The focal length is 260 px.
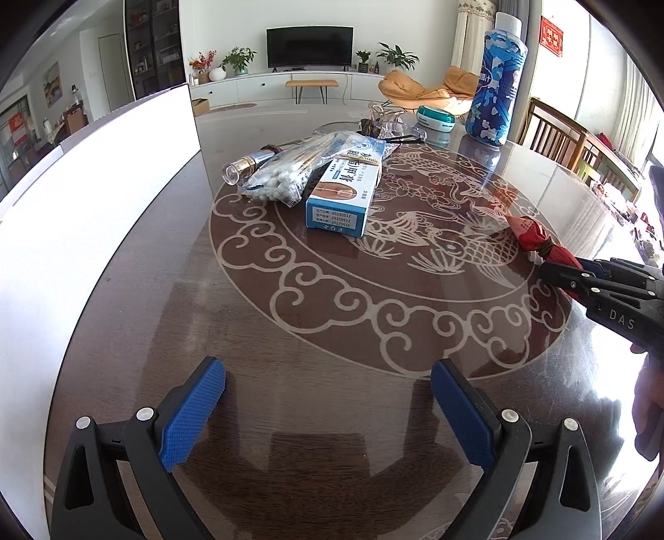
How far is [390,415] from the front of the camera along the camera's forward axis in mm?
105

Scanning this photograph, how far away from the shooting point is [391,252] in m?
0.166

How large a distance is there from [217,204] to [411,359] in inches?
7.49

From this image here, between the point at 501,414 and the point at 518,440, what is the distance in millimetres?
14

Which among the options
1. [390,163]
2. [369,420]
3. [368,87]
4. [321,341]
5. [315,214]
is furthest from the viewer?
[368,87]

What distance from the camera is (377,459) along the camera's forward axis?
9.2 cm

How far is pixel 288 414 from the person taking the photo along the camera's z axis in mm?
104

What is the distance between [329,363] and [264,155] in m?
0.192

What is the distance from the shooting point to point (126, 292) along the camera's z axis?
14.1 cm

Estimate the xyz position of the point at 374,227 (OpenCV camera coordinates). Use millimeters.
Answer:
(37, -45, 181)

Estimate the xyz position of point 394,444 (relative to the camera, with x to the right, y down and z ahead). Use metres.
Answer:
(0.031, 0.070, 0.096)

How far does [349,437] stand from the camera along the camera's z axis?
0.099m

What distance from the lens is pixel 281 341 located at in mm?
127

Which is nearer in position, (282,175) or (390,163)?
(282,175)

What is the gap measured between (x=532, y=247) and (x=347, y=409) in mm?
199

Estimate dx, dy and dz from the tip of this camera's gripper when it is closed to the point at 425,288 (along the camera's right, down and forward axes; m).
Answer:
(0.062, -0.035, 0.018)

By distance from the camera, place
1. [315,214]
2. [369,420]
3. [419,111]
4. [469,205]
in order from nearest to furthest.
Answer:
1. [369,420]
2. [315,214]
3. [469,205]
4. [419,111]

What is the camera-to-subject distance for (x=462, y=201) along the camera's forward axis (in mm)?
213

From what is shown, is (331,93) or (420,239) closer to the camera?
(420,239)

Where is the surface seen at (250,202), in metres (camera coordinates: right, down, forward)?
(-0.062, -0.071, 0.198)

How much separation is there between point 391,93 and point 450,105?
0.432 meters

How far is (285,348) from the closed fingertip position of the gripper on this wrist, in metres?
0.021

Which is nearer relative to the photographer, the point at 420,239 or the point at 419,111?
the point at 420,239

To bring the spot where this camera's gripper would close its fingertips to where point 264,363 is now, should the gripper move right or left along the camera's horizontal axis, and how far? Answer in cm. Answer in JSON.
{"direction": "left", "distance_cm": 3.0}

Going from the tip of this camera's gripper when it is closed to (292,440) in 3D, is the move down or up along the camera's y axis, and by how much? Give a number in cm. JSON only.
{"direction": "down", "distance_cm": 3.2}

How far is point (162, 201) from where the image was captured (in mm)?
207

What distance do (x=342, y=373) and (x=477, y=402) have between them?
64mm
